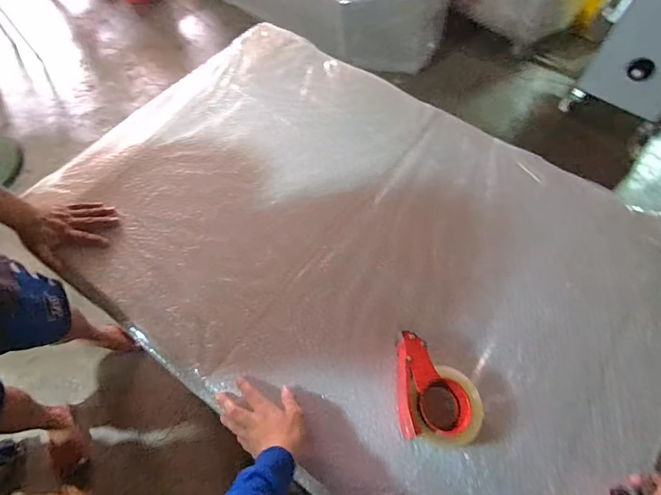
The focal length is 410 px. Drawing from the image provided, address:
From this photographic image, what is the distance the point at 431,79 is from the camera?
2326mm

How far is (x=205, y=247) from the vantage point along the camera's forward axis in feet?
2.614

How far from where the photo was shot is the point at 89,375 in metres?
1.530

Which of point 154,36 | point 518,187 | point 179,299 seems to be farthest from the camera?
point 154,36

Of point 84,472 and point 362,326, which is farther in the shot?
point 84,472

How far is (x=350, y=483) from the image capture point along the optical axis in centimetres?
61.6

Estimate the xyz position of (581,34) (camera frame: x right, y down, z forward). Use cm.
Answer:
(123.9, -105.4, 203.2)

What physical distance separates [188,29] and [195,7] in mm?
133

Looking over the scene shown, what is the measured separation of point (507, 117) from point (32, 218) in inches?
88.49

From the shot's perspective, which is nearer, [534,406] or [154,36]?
[534,406]

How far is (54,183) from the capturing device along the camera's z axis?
854mm

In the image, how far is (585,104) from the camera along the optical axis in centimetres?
198.1

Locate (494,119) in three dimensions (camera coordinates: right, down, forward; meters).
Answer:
(0.919, -0.715, 2.303)

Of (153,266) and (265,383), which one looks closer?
(265,383)

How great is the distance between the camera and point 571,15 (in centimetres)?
211.3

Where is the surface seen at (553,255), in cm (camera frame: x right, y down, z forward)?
(42.2, 1.5, 78.1)

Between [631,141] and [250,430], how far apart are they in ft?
6.989

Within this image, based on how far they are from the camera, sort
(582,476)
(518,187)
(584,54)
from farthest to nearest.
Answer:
(584,54)
(518,187)
(582,476)

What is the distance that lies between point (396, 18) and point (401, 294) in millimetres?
1777

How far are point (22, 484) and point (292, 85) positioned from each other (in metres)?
1.442

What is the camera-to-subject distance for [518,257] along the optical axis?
2.572 feet

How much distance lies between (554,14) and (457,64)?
50.4cm

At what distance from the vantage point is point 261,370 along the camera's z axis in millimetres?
686
